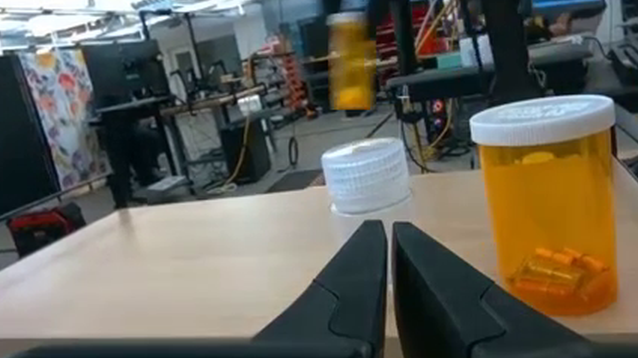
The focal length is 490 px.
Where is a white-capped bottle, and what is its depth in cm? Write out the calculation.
Location: (364, 175)
Edge pixels: (331, 198), (410, 186)
Apparent span = sqrt((410 - 331)^2 + (198 - 186)^2) = 80 px
True span ≈ 3.1 cm
Distance = focal length * true span / apparent span = 490 * 3.1 / 80 = 19.0 cm
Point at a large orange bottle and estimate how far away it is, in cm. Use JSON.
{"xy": [551, 206], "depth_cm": 15.9}
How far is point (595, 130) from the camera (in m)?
0.150
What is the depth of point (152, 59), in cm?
389.2
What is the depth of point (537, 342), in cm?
5.7
